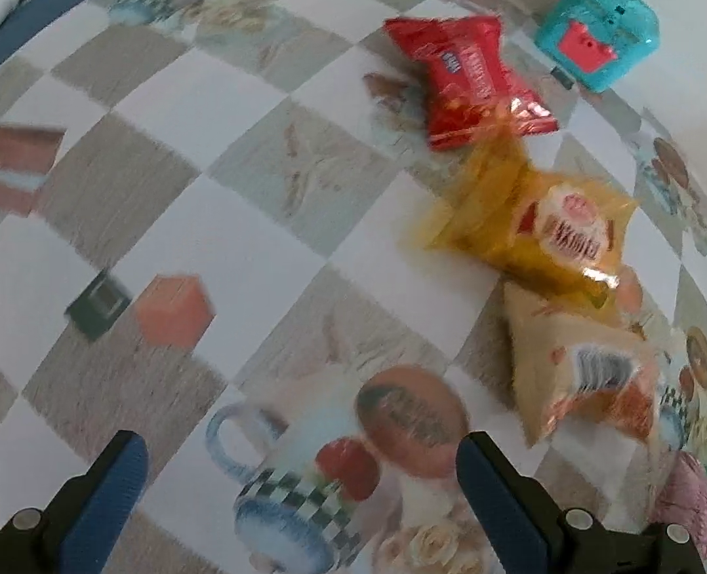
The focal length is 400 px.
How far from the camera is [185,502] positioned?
123 mm

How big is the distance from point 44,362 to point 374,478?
0.140 metres

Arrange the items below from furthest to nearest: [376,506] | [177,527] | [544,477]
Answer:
[544,477], [376,506], [177,527]

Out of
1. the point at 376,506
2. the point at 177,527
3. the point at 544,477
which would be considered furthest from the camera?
the point at 544,477

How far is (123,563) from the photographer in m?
0.108

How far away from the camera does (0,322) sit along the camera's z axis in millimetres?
121

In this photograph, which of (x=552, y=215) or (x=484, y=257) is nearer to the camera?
(x=552, y=215)

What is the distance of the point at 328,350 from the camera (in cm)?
15.3

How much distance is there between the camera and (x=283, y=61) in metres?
0.192

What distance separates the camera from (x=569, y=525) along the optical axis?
0.065 metres

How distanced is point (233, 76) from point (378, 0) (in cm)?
13.2

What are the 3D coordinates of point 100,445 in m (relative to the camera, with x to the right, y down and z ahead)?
(-0.094, 0.059, 0.121)

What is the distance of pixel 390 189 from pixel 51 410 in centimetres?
17.4

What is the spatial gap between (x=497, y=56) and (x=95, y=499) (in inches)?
9.35

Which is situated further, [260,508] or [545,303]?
[545,303]

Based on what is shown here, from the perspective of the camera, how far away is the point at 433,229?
0.592ft

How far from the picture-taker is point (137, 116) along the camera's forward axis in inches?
6.43

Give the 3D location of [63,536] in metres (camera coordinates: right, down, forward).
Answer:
(-0.054, 0.047, 0.051)

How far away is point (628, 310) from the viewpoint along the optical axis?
0.201 m

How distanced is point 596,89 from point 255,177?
0.291 m

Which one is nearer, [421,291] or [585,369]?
[585,369]

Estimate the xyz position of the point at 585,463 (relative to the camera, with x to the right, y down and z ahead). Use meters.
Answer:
(0.123, 0.085, 0.167)

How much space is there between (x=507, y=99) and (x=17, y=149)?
25.0 centimetres
